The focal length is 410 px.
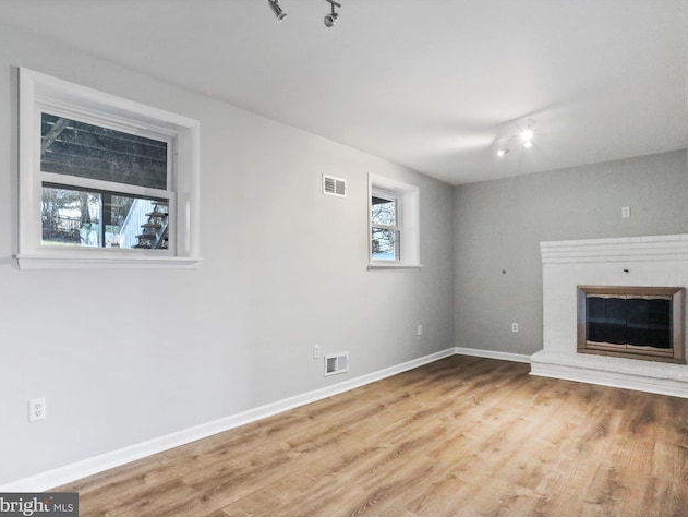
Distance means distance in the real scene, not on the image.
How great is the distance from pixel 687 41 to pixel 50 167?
3.74m

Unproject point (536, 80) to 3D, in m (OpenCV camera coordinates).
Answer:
(1.32, -1.22, 2.81)

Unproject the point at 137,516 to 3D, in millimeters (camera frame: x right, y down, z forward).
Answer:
(-1006, 1258, 1998)

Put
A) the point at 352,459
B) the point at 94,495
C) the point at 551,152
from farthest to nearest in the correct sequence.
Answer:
the point at 551,152, the point at 352,459, the point at 94,495

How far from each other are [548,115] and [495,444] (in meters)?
2.64

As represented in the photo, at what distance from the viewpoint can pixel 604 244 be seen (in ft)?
15.6

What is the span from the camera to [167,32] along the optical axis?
2250 millimetres

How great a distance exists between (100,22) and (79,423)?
7.36ft

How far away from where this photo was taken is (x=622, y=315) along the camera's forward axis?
4.67m

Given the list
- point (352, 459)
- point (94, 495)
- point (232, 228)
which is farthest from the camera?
point (232, 228)

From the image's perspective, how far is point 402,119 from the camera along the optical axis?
3.55m

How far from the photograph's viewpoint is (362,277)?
14.5ft

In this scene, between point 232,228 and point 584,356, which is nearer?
point 232,228

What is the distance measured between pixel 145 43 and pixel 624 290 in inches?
203

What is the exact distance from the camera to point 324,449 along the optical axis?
9.08ft

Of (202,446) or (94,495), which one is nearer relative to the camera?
(94,495)

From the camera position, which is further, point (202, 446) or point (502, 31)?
point (202, 446)

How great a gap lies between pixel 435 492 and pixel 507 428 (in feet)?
3.90

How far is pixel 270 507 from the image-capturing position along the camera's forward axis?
2.09 meters

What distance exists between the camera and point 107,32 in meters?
2.25

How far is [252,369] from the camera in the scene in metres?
3.32

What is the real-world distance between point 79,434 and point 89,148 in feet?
5.71

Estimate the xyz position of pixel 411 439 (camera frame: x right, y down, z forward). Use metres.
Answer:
(0.49, 1.30, 2.95)
